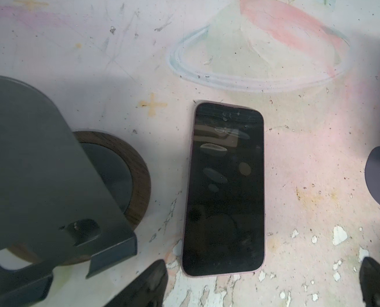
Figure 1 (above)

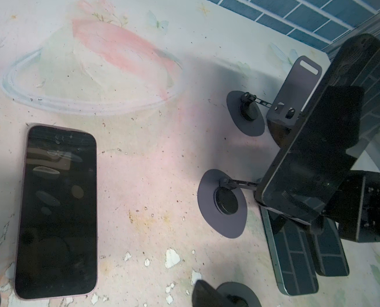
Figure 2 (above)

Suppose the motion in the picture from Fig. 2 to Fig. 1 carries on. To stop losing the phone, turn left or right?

right

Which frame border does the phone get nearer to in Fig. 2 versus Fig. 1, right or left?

left

